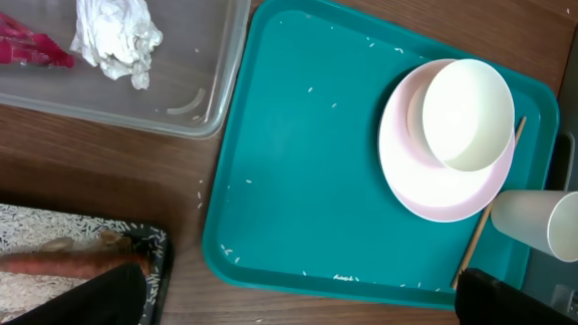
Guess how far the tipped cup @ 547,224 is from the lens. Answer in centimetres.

Approximately 32.4 cm

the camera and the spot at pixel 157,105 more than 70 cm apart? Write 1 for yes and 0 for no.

0

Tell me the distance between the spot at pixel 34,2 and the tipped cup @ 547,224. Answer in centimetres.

Approximately 52.5 cm

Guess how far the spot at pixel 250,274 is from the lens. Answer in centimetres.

Approximately 33.9 cm

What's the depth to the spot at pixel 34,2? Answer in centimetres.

Approximately 28.3 cm

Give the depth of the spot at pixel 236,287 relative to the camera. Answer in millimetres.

Approximately 343 mm

